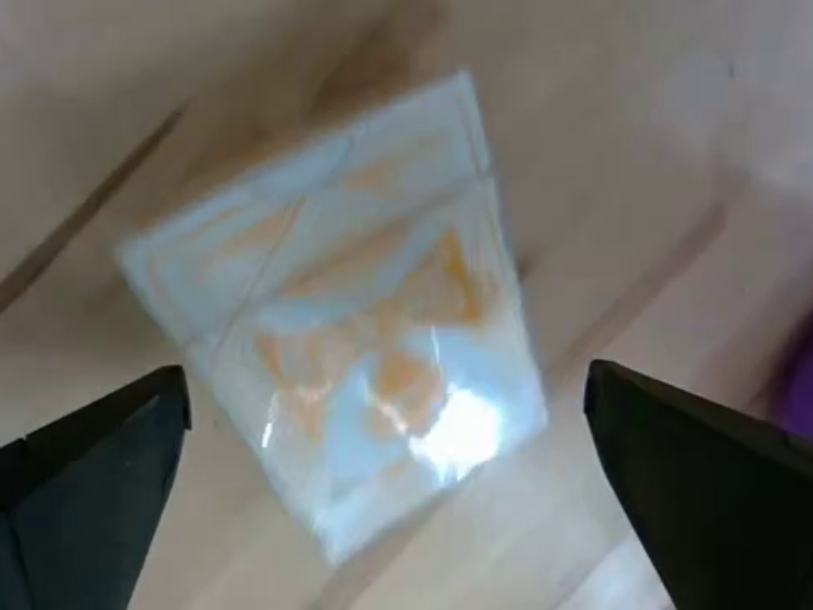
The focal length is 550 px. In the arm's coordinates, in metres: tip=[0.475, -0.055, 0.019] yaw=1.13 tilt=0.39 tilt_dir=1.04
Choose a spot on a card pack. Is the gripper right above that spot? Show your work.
Card pack: pixel (349, 390)
Spot straight below the gripper: (385, 381)
Gap right in the image ≈ -0.009 m
Gap up in the image ≈ -0.001 m
Image right, in the arm's axes = (cos(yaw), sin(yaw)) = (cos(1.13), sin(1.13)) = (0.427, 0.904)
Image up, in the arm's axes = (-sin(yaw), cos(yaw)) = (-0.904, 0.427)
Move = gap right × image right + gap up × image up = -0.009 × (0.427, 0.904) + (-0.001) × (-0.904, 0.427) = (-0.003, -0.009) m
Target = tip + move = (0.475, -0.055) + (-0.003, -0.009) = (0.472, -0.064) m
Length of the move = √((-0.003)² + (-0.009)²) = 0.009 m
Lined up (within 0.02 m)? 0.009 < 0.02, so yes
